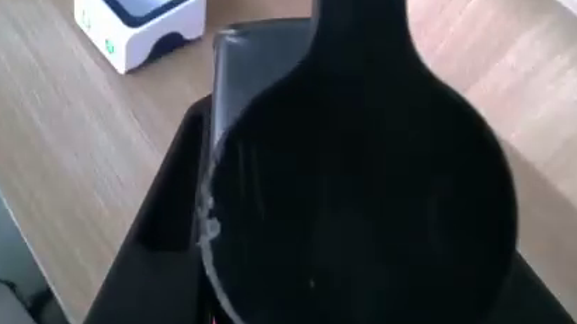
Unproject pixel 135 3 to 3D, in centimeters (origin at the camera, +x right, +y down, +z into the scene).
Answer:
(-15.8, -16.4, 45.4)

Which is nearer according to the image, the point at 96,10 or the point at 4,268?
the point at 96,10

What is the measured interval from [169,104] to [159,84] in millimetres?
29

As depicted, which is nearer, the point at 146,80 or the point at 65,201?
the point at 65,201

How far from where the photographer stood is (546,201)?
548 mm

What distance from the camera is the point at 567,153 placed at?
1.651ft

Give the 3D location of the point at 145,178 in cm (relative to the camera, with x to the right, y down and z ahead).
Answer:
(-13.7, 1.6, 43.1)

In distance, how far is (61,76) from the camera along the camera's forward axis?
1.509 ft

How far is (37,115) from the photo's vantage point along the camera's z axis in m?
0.431

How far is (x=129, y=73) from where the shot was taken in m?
0.484

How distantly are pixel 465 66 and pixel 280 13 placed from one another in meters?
0.237

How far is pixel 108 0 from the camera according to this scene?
44.8 cm

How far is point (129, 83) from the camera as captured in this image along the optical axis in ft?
1.568

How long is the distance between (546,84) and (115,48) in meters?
0.440

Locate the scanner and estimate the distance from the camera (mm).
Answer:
(139, 3), 454 mm

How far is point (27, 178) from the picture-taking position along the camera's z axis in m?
0.399

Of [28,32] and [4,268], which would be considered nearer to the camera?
[28,32]

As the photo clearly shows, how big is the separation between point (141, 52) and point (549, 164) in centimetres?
45.5
